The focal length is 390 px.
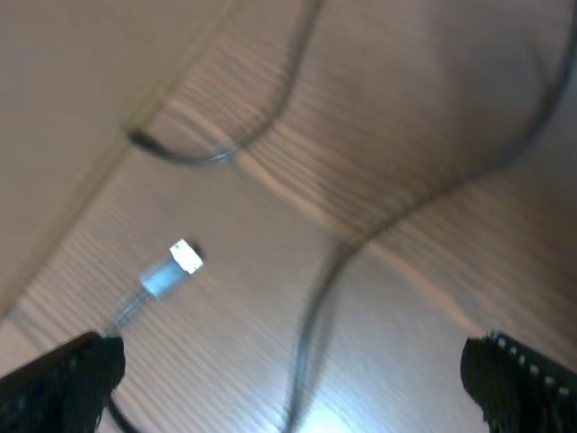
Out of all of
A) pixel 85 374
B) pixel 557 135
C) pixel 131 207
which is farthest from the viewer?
pixel 131 207

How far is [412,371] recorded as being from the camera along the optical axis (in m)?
0.226

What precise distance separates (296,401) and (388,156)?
0.165 meters

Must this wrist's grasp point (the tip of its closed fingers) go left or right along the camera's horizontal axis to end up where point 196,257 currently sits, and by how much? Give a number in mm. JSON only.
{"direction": "left", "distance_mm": 64}

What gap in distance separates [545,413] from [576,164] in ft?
0.690

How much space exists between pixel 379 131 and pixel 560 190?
0.375 feet

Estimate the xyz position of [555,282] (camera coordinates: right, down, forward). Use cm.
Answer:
(15.3, 3.7, 21.8)

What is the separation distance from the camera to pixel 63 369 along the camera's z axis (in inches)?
3.13

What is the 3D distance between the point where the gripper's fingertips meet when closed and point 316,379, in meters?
0.158

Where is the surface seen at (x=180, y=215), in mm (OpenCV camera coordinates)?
(-77, 0, 282)

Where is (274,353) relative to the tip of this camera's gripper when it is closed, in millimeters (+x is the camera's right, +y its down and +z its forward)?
(-9, 52, 152)

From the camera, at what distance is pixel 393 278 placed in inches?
9.42

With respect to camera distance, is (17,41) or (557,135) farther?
(557,135)

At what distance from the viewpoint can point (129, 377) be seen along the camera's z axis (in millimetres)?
267

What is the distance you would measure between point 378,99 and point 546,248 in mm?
140

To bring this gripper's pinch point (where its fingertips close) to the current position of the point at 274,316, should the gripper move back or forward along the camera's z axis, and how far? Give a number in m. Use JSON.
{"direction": "forward", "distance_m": 0.157}

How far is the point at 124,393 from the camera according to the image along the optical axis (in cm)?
26.5

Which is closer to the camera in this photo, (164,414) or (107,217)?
(164,414)

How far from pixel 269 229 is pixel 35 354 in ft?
0.651

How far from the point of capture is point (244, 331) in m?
0.254

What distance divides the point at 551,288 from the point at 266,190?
183mm

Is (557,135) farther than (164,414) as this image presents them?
No

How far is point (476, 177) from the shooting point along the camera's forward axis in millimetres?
241

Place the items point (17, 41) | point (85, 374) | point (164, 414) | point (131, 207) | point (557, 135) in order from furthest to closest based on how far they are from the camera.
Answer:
point (131, 207)
point (164, 414)
point (557, 135)
point (17, 41)
point (85, 374)

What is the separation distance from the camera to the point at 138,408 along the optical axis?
0.261m

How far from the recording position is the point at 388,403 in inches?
8.87

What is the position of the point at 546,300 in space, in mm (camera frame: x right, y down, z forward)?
(147, 47, 218)
